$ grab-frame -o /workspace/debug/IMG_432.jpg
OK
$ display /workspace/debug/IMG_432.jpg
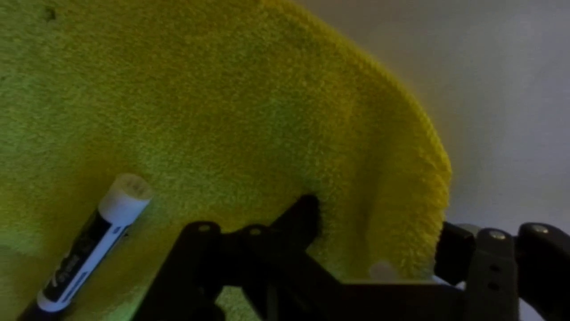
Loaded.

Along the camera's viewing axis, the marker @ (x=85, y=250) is 6.1 inches out.
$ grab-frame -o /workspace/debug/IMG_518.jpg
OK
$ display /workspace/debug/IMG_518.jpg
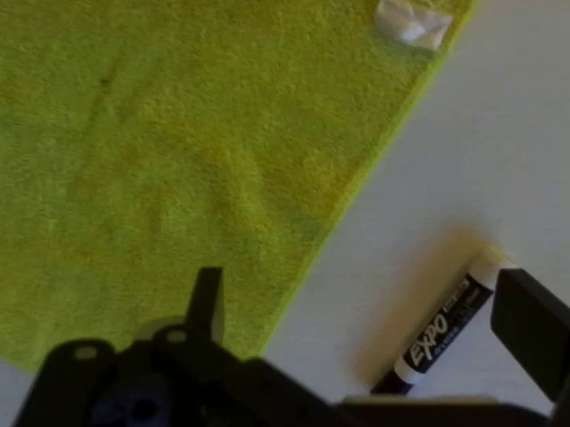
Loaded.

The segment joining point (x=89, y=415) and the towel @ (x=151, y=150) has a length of 9.1 inches.
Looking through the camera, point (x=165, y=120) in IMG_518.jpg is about 11.6 inches away.
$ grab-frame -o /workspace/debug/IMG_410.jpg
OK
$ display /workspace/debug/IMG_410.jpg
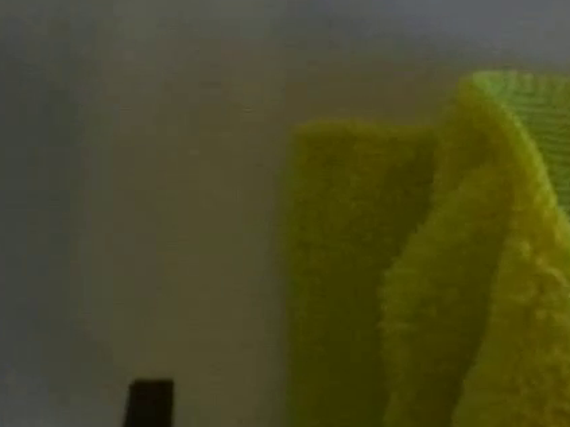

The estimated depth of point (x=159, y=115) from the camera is 8.6 inches.
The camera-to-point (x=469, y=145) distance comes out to 7.2 inches.
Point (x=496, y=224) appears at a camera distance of 6.9 inches.
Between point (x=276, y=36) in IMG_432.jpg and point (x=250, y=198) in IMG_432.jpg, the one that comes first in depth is point (x=276, y=36) in IMG_432.jpg.
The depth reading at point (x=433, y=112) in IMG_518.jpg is 10.8 inches.
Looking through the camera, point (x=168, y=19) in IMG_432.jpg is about 5.3 inches away.
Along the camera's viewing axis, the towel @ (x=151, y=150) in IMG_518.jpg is 11.9 inches out.
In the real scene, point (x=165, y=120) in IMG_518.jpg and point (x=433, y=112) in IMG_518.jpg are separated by 6.0 inches, point to point.
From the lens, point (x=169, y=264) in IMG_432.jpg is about 4.0 inches away.
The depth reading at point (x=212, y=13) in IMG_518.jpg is 10.8 inches.
